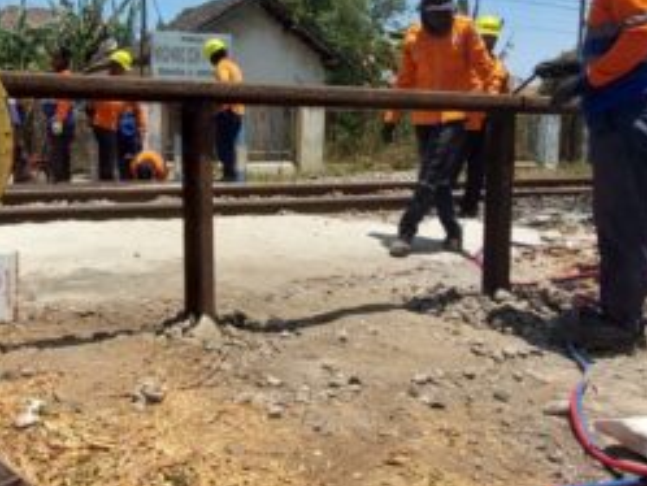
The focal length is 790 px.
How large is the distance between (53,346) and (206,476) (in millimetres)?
1225

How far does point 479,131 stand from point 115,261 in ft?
9.37

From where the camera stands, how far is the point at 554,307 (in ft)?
14.2

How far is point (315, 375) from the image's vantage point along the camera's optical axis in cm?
302

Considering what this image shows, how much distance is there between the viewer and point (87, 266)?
4.53 metres

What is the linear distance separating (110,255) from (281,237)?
1434mm

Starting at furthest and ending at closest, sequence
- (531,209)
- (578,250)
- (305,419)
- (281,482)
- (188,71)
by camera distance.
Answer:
(188,71) → (531,209) → (578,250) → (305,419) → (281,482)

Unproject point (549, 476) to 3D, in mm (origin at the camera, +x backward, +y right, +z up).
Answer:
(-2421, 632, -661)

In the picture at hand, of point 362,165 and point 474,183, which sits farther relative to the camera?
point 362,165

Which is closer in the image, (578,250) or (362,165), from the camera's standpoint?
(578,250)

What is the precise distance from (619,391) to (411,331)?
0.90m

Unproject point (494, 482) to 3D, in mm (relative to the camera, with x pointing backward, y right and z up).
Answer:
(-2350, 466, -662)

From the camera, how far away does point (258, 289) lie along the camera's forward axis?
4.27 metres

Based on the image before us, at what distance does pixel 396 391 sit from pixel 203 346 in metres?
0.76

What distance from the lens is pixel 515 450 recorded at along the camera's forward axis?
8.46 ft

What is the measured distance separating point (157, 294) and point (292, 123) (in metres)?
14.3

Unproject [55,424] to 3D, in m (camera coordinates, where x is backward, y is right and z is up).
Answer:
(-2.41, -0.83, -0.56)

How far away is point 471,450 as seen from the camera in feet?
8.30

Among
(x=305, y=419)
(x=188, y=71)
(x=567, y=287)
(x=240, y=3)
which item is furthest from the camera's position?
(x=240, y=3)

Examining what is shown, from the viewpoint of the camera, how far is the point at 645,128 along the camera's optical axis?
344 cm

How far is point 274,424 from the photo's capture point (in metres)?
2.57

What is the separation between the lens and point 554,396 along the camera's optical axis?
3.08m
